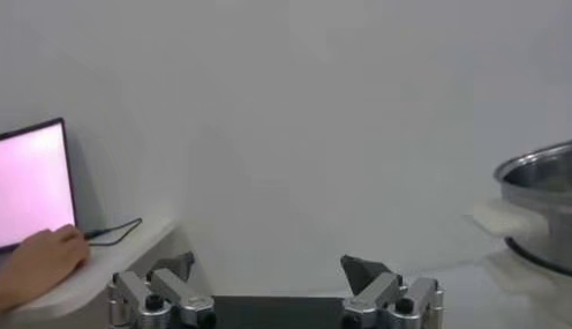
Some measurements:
How far from the camera would you say the steamer at pixel (x=563, y=203) is, in m? No need to be exact. Approximately 0.33 m.
Tell me the distance from the viewpoint to the point at (x=32, y=264). I need it in m. No need to be exact. Its depth is about 0.45 m.
Find the distance between the point at (x=396, y=152) and the camera. I need it in m. No need to be exact. Close to 0.69 m.
How far is the point at (x=293, y=207) located from the steamer at pixel (x=563, y=203), in m? No need to be exact. Somewhere around 0.45 m.
Let me check the distance from the point at (x=317, y=216) to the point at (x=396, y=152). I need it in m. No need to be exact. It's about 0.18 m.
distance camera the point at (x=35, y=214)
I need it in m. No need to be exact. I'd estimate 0.70 m.
Tell me the distance from the viewpoint to the point at (x=317, y=216). I need it in m. No need to be exact. Maybe 0.72 m.
How far off is the point at (x=435, y=270) from whoever took this picture, in m? No need to be exact. 0.70 m.
